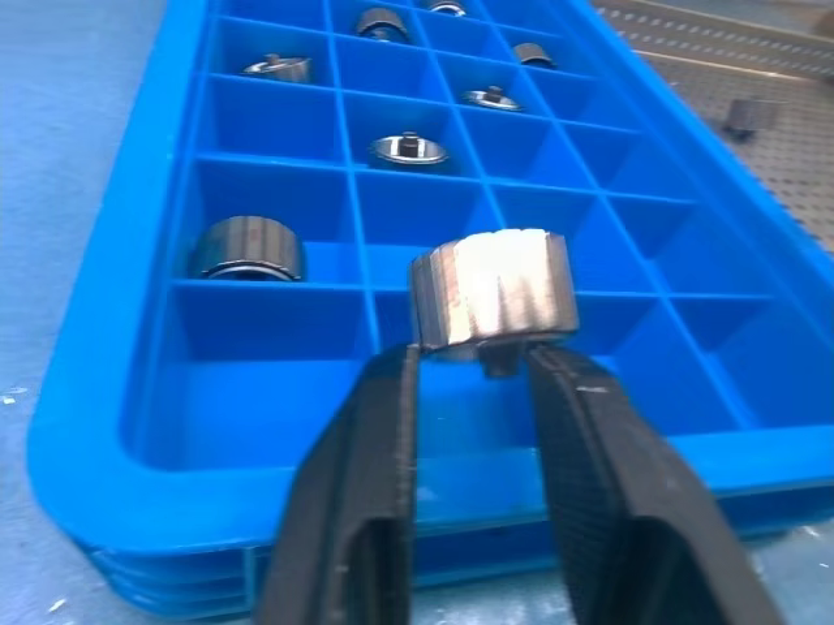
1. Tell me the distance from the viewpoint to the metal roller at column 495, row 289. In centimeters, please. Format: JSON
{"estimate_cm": 9.6}
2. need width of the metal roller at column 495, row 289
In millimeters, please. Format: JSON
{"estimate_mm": 32}
